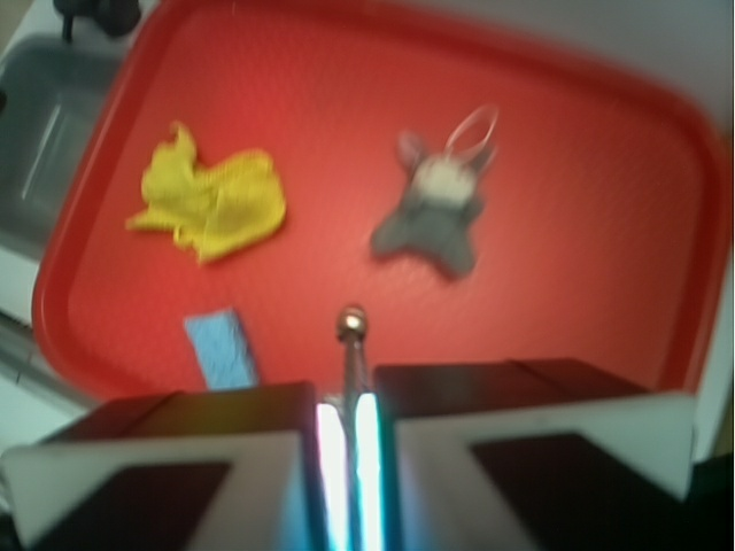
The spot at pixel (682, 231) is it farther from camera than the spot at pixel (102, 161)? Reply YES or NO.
NO
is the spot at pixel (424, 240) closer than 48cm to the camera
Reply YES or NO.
YES
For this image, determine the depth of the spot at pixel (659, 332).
approx. 21.1cm
